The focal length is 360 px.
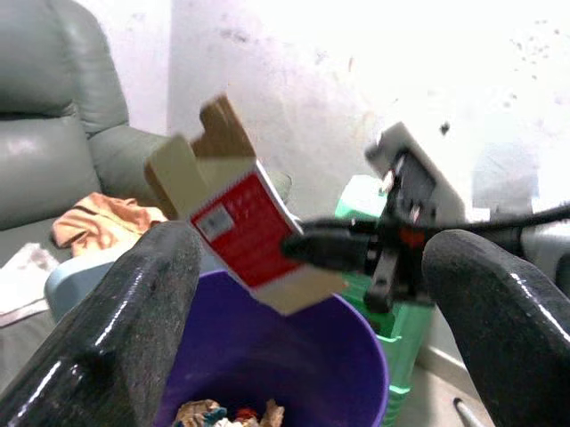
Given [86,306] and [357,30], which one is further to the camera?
[357,30]

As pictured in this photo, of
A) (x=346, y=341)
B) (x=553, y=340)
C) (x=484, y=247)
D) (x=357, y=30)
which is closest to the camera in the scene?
(x=553, y=340)

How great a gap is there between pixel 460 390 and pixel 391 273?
114.6 cm

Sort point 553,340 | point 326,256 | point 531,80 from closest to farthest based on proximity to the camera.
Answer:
point 553,340
point 326,256
point 531,80

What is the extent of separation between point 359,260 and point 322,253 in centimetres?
3.9

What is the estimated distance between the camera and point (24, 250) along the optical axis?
0.729 meters

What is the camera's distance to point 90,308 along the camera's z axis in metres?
0.061

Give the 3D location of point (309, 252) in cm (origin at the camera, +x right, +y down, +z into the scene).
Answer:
(1.6, 3.1, 27.7)

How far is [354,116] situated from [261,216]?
0.872m

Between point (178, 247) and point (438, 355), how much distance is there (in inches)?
48.20

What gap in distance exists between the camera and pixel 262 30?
117.8cm

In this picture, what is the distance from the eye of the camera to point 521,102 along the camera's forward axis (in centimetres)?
87.4

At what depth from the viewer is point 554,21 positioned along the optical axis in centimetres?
81.0

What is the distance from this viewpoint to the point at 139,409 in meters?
0.066

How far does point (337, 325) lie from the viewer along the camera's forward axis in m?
0.481

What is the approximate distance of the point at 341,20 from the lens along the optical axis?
1.042 m

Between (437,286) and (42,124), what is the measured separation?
3.381 feet

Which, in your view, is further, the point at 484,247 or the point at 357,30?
the point at 357,30

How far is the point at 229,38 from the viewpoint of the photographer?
124.7 centimetres

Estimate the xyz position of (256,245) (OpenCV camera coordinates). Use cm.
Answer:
(-2.8, 2.9, 31.1)

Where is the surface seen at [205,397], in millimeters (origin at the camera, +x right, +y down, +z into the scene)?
(-131, 290, 562)

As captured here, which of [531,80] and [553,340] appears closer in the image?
[553,340]

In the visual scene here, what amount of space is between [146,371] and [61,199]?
3.167 ft
